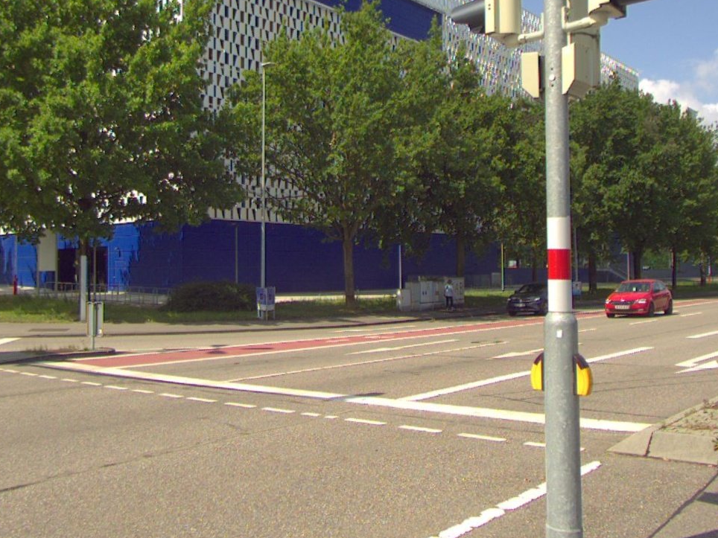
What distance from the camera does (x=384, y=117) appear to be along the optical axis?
1204 inches

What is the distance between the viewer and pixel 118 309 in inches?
1105

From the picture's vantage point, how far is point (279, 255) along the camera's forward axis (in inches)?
2034

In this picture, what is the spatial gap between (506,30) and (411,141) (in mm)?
25310

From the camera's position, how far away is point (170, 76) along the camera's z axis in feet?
87.5

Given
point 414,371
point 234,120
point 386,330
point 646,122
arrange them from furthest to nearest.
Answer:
point 646,122
point 234,120
point 386,330
point 414,371

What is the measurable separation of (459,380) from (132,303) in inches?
985

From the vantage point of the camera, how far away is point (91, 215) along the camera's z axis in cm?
2757

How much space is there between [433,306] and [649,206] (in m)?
26.9

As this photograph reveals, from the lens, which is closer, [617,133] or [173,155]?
[173,155]

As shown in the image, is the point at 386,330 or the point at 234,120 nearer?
the point at 386,330

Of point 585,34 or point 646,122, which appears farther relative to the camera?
point 646,122

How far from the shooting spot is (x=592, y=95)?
5539cm

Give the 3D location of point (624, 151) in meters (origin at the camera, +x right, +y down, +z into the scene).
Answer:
(18.72, -8.17, 55.40)

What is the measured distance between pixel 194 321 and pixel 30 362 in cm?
1186

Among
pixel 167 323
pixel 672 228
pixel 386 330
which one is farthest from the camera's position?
pixel 672 228

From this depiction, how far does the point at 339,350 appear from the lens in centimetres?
1547

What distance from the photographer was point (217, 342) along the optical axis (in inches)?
676

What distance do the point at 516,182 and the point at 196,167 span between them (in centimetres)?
1836

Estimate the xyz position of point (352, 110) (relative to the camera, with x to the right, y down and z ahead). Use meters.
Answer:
(-0.34, -7.10, 34.19)

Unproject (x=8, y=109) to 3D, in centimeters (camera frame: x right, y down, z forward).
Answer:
(-1300, -568, 2560)

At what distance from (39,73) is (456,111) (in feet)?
67.4

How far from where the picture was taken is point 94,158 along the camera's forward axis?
82.6ft
